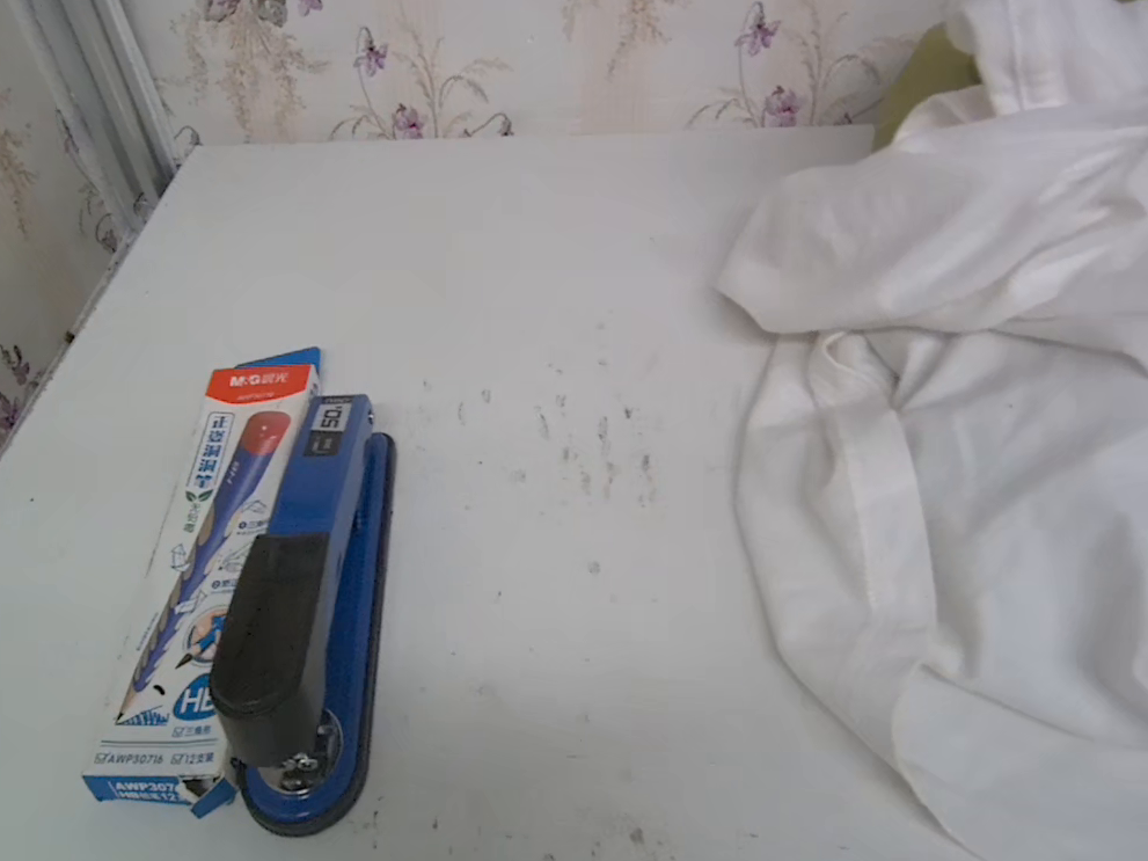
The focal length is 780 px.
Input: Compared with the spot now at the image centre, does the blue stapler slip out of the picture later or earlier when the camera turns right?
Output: earlier
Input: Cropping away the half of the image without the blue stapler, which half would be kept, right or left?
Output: left
